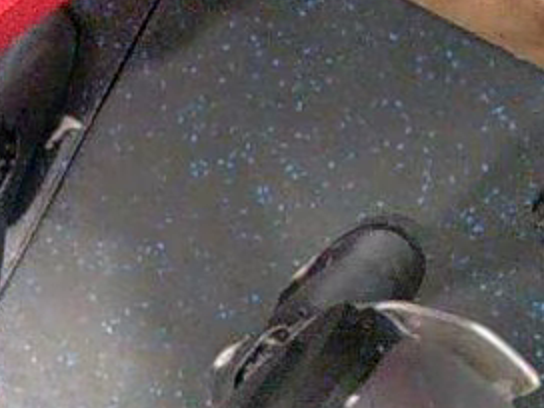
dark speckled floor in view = yes
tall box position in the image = tall box not found
